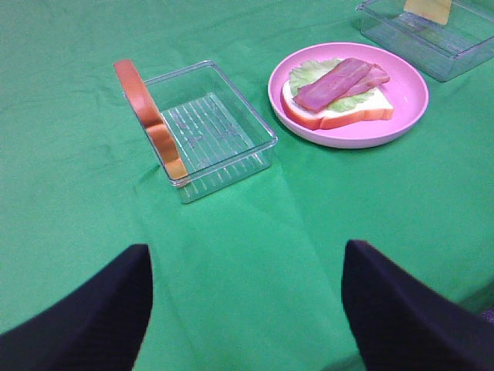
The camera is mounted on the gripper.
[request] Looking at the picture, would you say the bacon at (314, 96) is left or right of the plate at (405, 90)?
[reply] Left.
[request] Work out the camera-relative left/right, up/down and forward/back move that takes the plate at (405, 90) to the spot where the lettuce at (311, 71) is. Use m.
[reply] Left 0.127 metres, up 0.033 metres, forward 0.020 metres.
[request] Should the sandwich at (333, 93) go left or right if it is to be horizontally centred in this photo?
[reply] Left.
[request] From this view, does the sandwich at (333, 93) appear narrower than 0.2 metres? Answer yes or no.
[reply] Yes.
